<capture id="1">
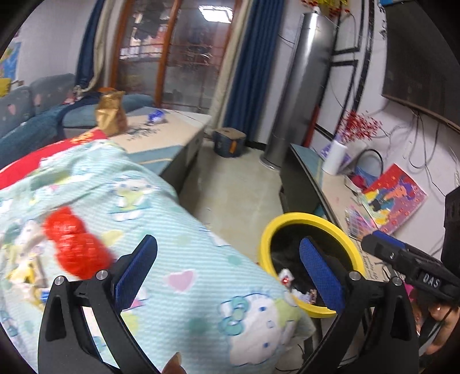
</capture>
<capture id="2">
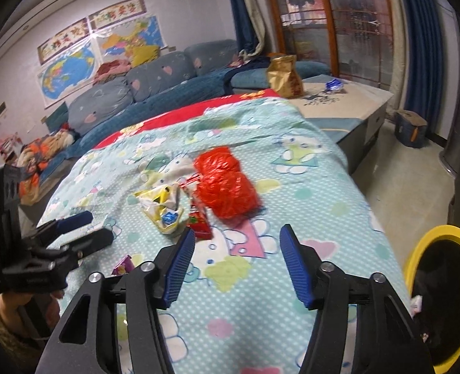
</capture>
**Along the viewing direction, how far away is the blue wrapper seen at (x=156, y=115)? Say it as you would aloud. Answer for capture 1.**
one hundred six centimetres

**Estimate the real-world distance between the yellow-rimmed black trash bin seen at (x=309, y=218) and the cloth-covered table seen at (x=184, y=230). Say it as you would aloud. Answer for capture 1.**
thirty-two centimetres

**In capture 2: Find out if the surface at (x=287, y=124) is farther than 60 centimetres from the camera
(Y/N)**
N

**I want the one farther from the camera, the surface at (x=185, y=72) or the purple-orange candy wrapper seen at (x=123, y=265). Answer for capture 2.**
the surface at (x=185, y=72)

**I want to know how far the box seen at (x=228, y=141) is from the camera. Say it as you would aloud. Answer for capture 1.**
one hundred sixty-nine centimetres

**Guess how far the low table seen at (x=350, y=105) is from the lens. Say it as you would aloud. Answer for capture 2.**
seventy-five centimetres

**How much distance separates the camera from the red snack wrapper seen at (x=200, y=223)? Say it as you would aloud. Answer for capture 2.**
twenty-one centimetres

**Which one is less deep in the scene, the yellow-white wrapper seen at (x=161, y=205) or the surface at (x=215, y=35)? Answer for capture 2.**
the yellow-white wrapper seen at (x=161, y=205)

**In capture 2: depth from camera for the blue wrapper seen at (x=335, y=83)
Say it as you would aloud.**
ninety centimetres

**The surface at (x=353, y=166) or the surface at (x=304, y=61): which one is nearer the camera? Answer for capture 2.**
the surface at (x=353, y=166)

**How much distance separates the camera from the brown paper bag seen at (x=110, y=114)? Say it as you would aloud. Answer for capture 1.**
seventy-two centimetres

